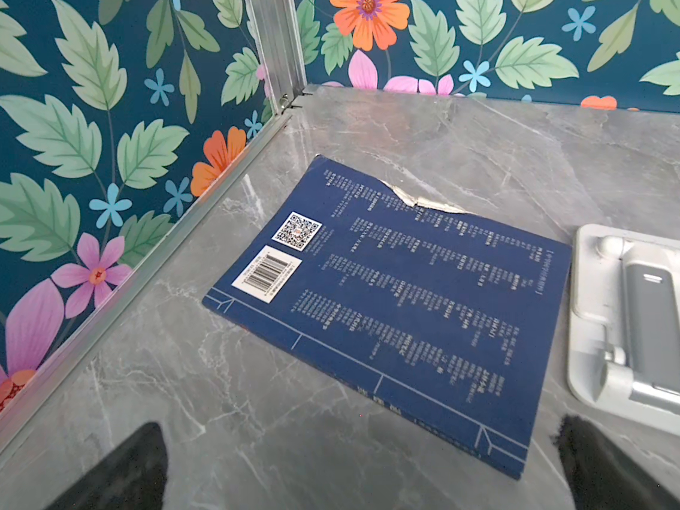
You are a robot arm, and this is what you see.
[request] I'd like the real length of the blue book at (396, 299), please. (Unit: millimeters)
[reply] I'd say 187 mm.
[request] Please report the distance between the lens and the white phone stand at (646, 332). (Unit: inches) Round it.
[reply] Close to 7 in.
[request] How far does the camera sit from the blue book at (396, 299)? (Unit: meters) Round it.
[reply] It's about 0.23 m away.
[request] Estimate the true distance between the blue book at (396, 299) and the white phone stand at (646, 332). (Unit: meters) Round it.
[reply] Somewhere around 0.12 m.
